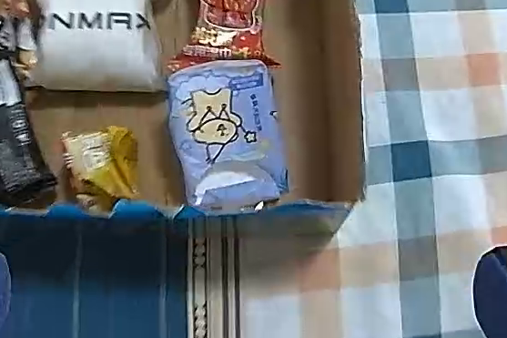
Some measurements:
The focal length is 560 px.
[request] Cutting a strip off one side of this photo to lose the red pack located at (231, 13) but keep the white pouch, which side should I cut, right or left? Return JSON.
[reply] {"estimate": "right"}
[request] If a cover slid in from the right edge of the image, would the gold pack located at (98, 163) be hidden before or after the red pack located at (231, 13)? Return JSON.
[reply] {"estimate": "after"}
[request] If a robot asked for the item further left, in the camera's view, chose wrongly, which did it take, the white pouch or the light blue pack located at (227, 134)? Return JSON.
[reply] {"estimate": "the light blue pack"}
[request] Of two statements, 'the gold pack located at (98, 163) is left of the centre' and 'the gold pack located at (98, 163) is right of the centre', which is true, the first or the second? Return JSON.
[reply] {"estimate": "the first"}
